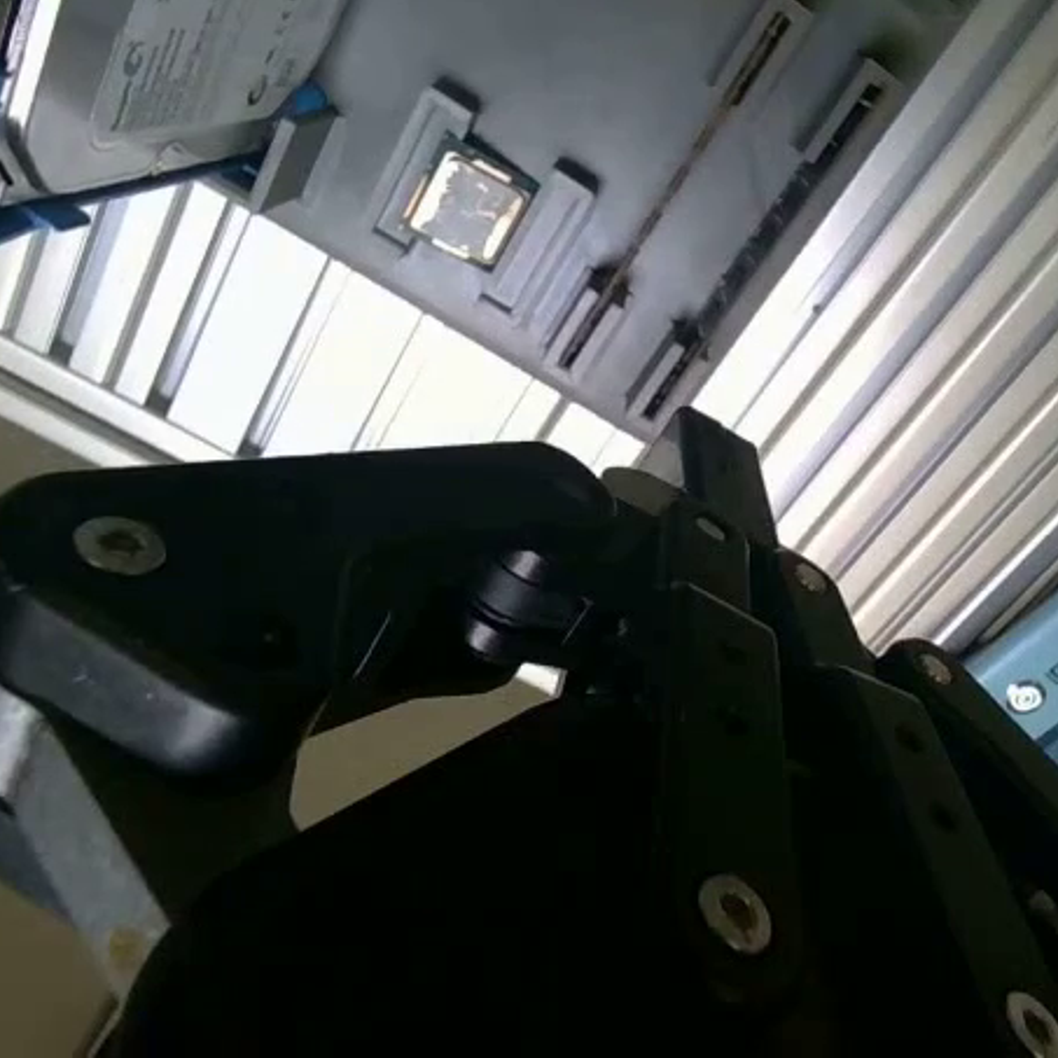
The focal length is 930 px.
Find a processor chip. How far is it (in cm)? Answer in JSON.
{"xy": [470, 204], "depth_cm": 31.8}
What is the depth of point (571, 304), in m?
0.336
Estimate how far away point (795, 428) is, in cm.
37.4
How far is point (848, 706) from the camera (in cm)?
9.3
